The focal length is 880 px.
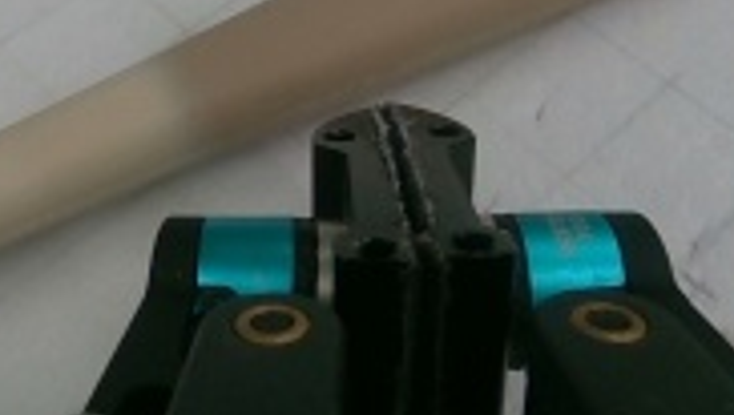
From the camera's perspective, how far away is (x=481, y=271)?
0.236 ft

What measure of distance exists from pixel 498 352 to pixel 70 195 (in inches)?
2.69

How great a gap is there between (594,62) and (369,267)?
0.259 ft

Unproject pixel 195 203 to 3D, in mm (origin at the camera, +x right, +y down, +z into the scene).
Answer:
(-23, -1, 116)

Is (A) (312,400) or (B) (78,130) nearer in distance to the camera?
(A) (312,400)

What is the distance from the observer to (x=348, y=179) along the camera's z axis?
8.5 centimetres

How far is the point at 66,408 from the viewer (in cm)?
11.0

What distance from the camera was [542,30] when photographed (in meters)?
0.140

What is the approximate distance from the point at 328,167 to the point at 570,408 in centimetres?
3.7

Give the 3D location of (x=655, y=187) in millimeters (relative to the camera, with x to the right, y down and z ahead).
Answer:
(40, -3, 127)

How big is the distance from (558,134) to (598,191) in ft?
0.034

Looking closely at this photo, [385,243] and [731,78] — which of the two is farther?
[731,78]

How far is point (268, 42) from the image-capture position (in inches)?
4.50

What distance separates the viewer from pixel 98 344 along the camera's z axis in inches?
4.48

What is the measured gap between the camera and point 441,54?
127 mm

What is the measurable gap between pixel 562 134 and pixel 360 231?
0.064 meters

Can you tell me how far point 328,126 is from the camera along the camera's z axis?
0.302 feet

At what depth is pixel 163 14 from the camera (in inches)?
5.52

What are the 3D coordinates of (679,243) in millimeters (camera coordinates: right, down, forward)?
(42, 5, 123)

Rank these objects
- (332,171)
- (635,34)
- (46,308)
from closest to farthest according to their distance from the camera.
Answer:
(332,171)
(46,308)
(635,34)

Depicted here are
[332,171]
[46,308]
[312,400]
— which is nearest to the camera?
[312,400]

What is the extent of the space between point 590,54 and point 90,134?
7.6cm

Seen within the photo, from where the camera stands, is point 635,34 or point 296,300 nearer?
point 296,300
